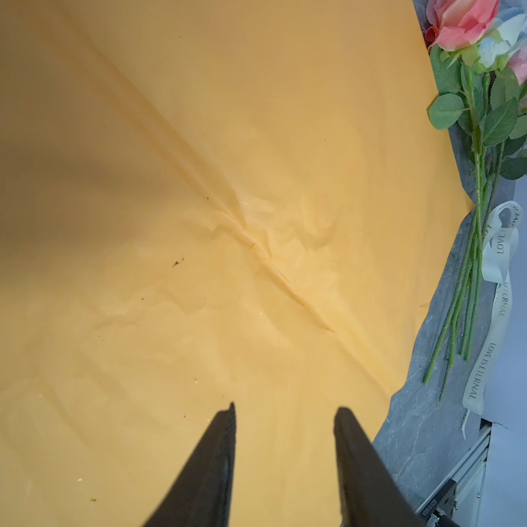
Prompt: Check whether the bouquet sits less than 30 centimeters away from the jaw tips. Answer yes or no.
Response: No.

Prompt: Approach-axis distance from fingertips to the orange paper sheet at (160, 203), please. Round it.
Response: About 9 centimeters.

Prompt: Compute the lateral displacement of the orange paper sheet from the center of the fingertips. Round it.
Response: Left by 6 centimeters.

